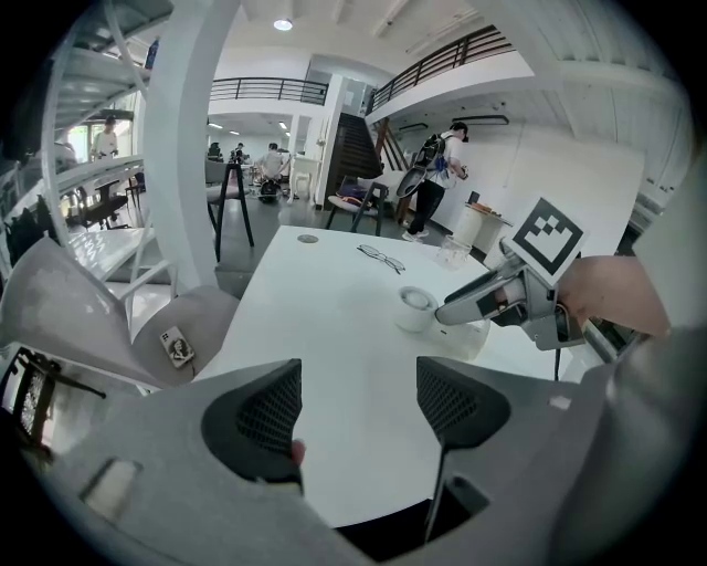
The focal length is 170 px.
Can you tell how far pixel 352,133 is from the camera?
about 3733 millimeters
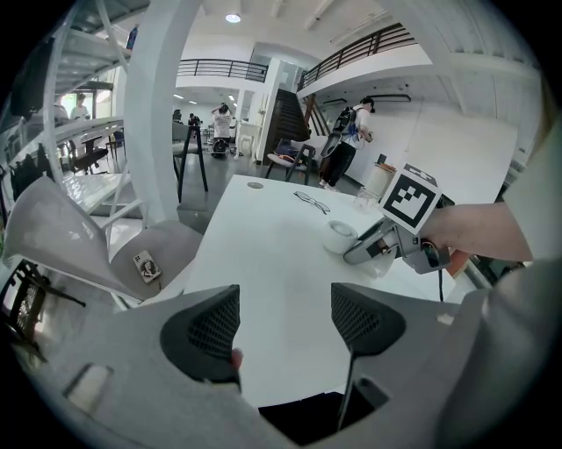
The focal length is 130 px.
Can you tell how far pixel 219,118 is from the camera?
about 2296 millimeters
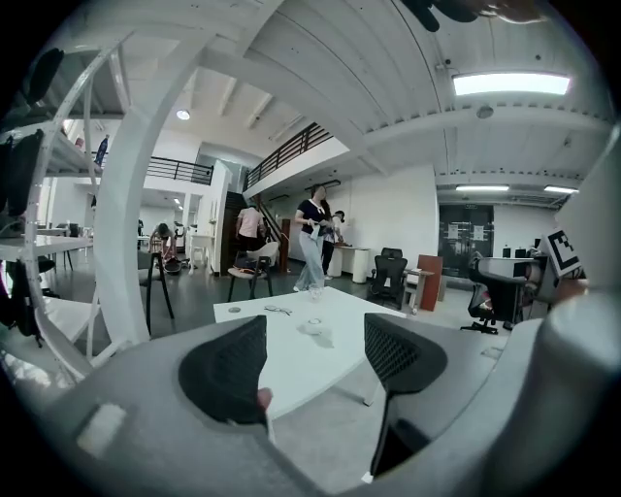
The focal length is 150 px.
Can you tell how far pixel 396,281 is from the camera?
about 2217 millimeters
